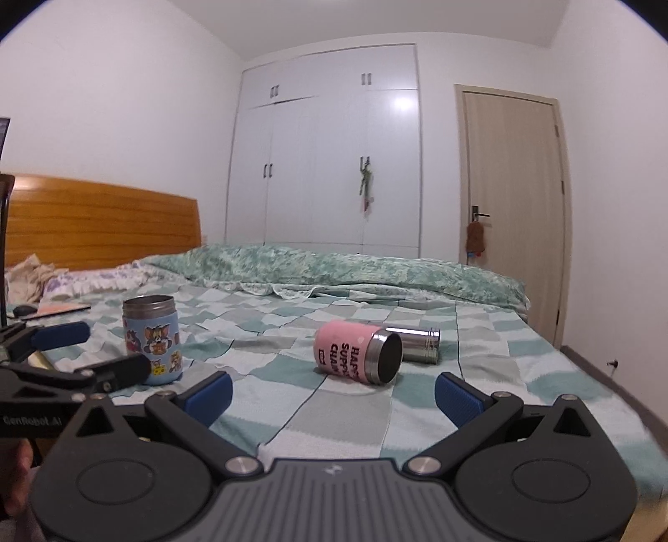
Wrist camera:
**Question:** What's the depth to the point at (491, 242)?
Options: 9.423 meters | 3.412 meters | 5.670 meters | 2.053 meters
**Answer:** 2.053 meters

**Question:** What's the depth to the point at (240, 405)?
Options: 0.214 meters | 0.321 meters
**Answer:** 0.321 meters

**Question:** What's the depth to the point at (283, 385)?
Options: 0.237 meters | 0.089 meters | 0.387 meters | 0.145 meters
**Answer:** 0.387 meters

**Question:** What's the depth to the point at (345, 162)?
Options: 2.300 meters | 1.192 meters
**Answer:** 2.300 meters

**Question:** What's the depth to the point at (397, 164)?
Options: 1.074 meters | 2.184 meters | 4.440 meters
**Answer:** 2.184 meters

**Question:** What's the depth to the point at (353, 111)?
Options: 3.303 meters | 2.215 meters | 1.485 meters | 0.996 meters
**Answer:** 2.215 meters

